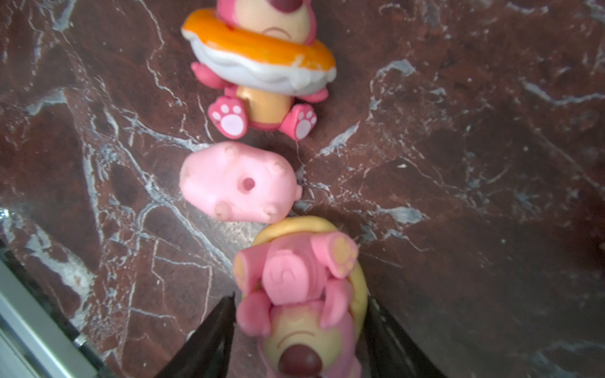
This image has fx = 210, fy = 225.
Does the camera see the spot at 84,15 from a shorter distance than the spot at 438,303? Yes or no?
no
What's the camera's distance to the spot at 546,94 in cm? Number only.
9.0
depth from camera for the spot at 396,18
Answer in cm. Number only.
9.9
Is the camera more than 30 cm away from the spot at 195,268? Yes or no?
no
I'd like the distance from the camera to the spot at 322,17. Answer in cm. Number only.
10.4
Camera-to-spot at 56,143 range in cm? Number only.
12.9
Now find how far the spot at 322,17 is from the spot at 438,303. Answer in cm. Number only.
13.7
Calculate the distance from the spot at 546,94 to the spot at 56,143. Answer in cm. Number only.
25.6
